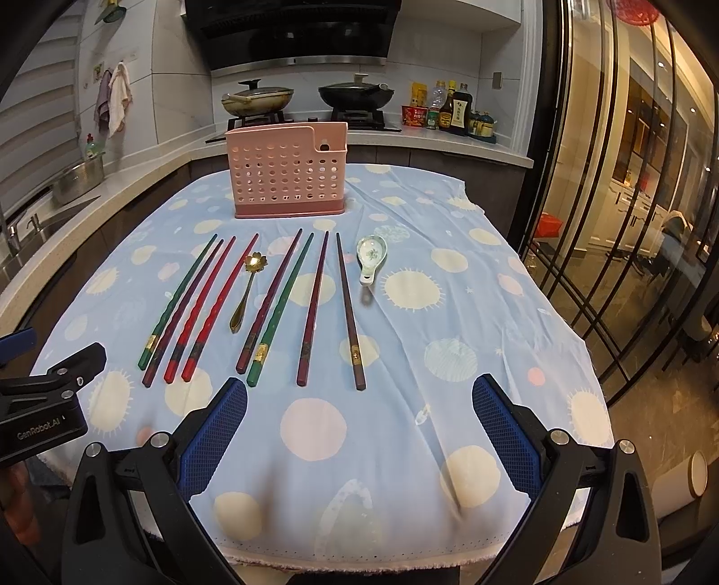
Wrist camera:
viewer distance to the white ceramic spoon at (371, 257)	33.8 cm
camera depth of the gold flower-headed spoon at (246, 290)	28.5 cm
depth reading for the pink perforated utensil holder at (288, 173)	37.9 cm
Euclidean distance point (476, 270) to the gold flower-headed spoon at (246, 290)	27.9 cm
